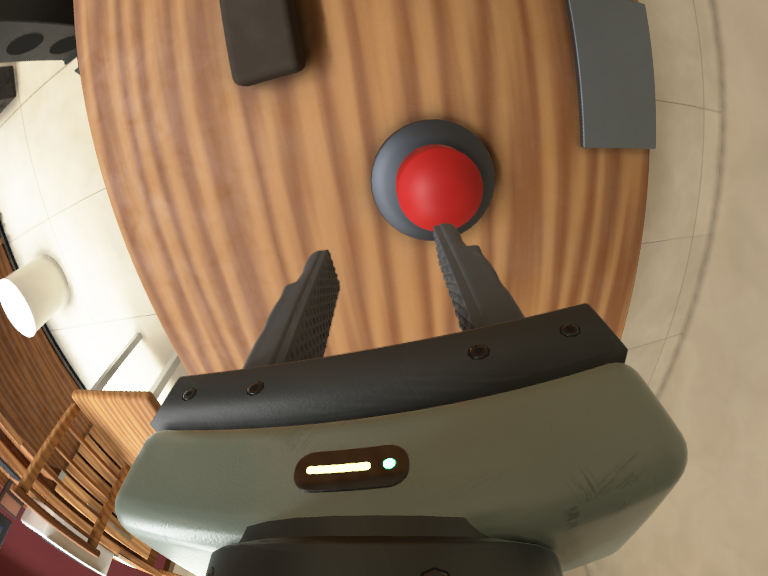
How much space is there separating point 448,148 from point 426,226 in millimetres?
63

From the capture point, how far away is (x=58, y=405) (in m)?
1.342

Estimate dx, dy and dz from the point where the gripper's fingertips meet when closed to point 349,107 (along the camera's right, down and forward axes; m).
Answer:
(-0.030, -0.137, 0.079)

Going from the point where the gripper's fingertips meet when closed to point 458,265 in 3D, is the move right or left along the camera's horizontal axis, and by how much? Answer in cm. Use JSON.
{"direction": "right", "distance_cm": 2.8}

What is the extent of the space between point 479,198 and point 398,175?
6.6cm

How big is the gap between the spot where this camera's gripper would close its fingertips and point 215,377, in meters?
0.121

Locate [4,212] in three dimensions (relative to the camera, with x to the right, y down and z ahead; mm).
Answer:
(-2081, -414, 1013)

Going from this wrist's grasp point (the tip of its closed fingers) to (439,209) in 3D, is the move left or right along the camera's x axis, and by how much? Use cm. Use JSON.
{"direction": "right", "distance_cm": 4.0}

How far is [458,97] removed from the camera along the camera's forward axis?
0.850 feet

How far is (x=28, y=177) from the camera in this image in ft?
3.124

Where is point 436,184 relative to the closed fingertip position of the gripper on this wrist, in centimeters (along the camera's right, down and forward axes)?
(3.7, -5.7, 5.1)

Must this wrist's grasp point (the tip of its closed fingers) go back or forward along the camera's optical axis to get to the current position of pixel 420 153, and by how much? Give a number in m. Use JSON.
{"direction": "forward", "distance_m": 0.055}

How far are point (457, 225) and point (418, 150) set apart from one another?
0.067 m

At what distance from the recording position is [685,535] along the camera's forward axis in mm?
1118

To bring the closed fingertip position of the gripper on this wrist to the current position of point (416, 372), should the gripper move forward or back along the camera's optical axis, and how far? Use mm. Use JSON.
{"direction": "back", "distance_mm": 118}

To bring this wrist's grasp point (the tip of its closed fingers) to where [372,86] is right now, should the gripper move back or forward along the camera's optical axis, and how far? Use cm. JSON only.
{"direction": "forward", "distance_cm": 7.0}

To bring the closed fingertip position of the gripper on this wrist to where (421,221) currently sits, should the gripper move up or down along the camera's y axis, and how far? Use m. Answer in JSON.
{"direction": "up", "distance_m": 0.035}

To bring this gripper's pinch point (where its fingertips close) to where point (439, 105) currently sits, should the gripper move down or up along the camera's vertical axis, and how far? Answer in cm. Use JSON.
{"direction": "up", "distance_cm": 13.9}

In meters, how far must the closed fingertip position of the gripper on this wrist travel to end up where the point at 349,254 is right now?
0.149

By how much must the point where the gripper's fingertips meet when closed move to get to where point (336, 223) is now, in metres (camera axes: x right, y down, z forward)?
(-0.045, -0.043, 0.129)
